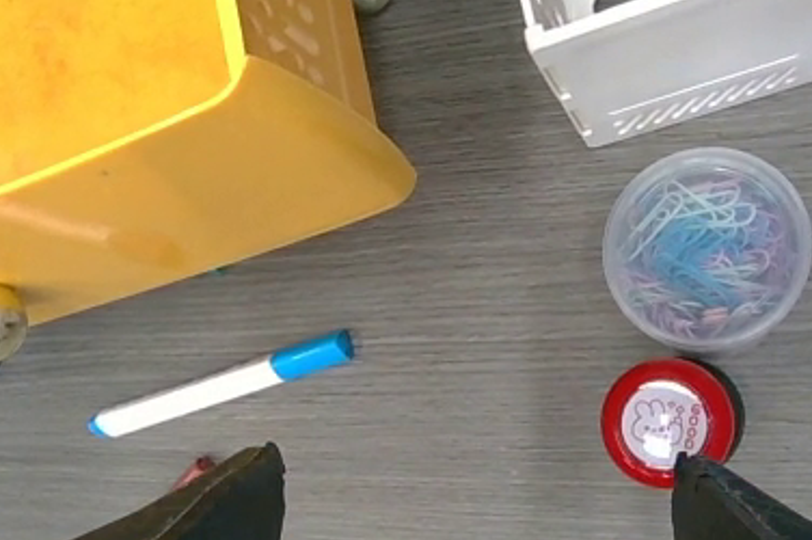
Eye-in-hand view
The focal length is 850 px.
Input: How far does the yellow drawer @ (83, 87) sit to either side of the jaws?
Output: 5 inches left
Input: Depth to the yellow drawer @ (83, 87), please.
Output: around 10 inches
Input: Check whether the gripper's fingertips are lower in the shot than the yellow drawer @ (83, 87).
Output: yes
